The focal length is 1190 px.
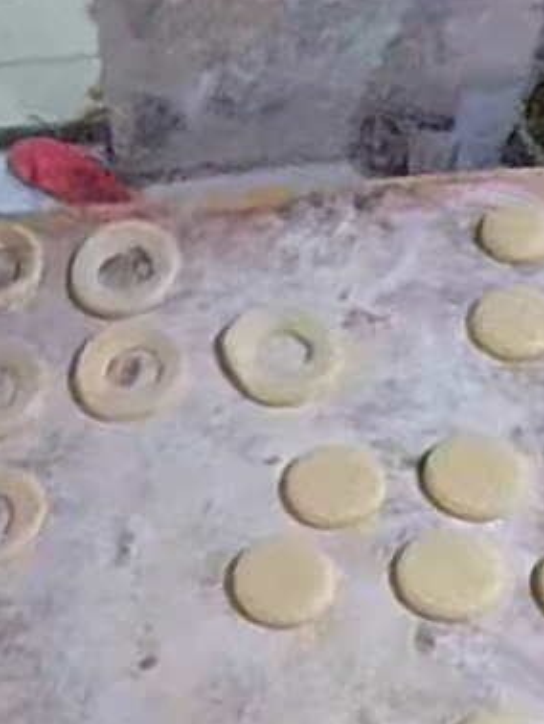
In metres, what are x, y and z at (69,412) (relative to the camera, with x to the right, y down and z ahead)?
(-0.115, 0.029, 0.667)

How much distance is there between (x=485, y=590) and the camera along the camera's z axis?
1.963ft

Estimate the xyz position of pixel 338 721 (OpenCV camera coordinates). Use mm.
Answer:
(31, 168, 551)

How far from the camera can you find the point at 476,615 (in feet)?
1.934

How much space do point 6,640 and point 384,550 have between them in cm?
19.8

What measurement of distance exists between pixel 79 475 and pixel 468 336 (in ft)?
0.788

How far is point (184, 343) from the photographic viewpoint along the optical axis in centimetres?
69.9

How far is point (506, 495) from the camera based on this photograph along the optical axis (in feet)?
2.085

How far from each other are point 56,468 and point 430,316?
0.239 m

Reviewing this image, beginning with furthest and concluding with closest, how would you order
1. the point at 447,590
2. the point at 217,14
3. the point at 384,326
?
the point at 217,14 > the point at 384,326 > the point at 447,590

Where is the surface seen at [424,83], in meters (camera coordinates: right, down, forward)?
(0.248, -0.458, 2.040)

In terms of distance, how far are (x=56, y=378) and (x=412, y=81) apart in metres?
1.472

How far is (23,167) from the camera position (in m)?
2.120

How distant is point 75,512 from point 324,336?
0.182 metres

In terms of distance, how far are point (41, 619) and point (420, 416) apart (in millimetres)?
235

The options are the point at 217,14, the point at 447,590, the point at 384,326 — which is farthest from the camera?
the point at 217,14

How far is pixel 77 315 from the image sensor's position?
0.711 m

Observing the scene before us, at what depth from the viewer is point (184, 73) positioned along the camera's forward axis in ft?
6.543

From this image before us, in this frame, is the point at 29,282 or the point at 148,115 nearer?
the point at 29,282

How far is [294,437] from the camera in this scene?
2.162 ft

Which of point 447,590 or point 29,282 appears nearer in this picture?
point 447,590

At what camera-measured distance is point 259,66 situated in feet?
6.567

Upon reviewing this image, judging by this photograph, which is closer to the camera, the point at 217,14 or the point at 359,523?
the point at 359,523
